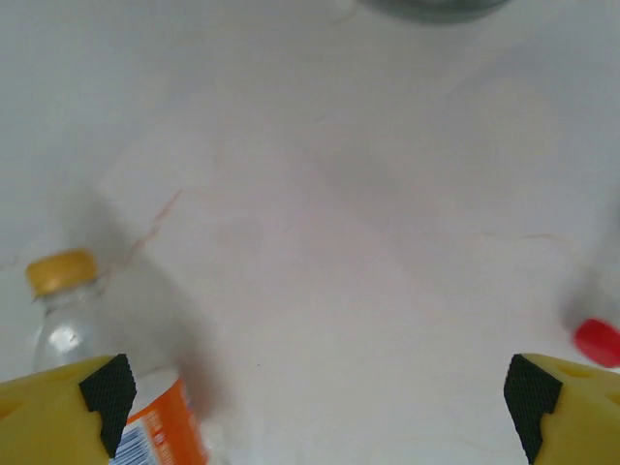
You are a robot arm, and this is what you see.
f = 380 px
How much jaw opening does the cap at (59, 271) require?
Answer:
1.9 centimetres
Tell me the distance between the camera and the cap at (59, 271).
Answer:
19.7 centimetres
